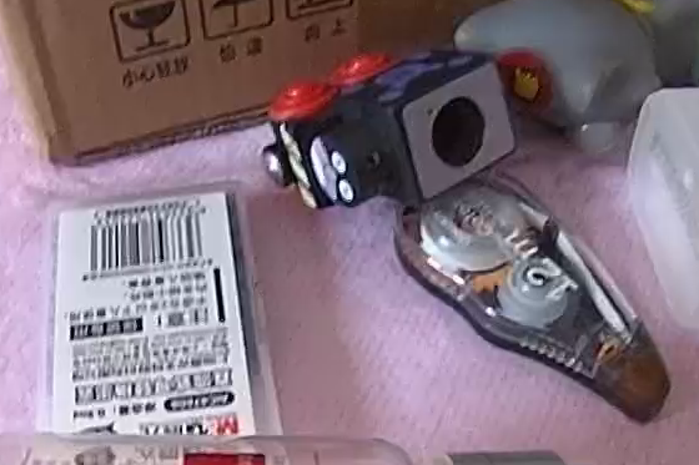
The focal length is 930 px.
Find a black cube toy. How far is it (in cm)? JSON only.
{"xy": [401, 130], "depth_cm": 21.9}
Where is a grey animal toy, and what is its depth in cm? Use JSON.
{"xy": [581, 56], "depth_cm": 23.8}
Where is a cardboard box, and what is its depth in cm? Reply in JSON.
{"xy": [157, 5], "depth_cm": 24.0}
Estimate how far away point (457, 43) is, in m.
0.262
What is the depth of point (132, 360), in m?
0.212
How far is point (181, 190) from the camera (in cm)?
25.2
